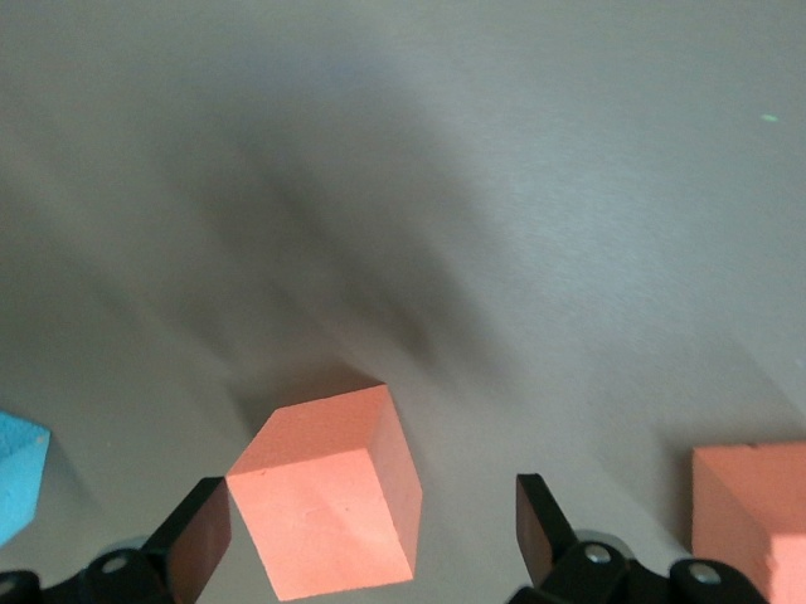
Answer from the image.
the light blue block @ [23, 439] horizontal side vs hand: left
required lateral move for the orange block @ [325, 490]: left
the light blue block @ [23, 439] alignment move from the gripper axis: left: 187 mm, down: 21 mm
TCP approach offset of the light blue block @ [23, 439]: 86 mm
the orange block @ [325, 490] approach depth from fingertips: 17 mm
